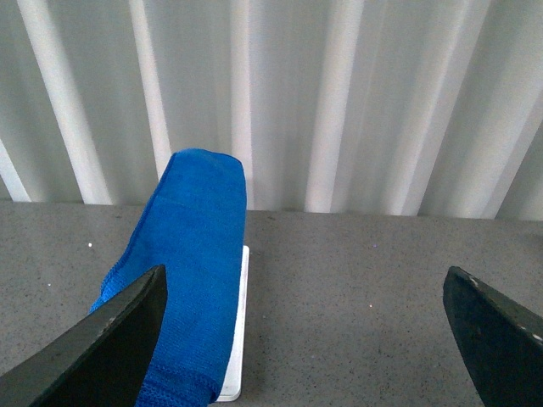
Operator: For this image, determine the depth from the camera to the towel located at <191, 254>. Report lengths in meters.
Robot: It's about 0.318 m away.
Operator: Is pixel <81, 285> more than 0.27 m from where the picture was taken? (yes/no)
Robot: Yes.
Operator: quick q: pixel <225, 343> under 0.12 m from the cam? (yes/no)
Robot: No.
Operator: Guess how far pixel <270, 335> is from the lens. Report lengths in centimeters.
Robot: Roughly 42.4 cm from the viewpoint.
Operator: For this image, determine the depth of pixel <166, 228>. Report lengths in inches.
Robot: Looks like 12.9 in.
